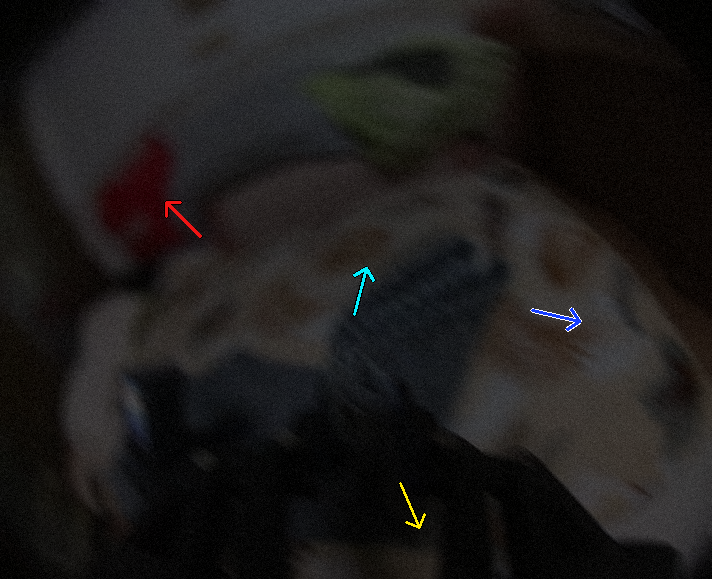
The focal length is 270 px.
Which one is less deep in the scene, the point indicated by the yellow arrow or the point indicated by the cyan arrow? the point indicated by the yellow arrow
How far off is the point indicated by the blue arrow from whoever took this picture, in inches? ~8.8 inches
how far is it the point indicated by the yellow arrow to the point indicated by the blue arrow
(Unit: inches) ~9.8 inches
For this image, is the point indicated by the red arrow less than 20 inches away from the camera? no
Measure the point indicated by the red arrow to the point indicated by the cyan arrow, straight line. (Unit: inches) ~26.5 inches
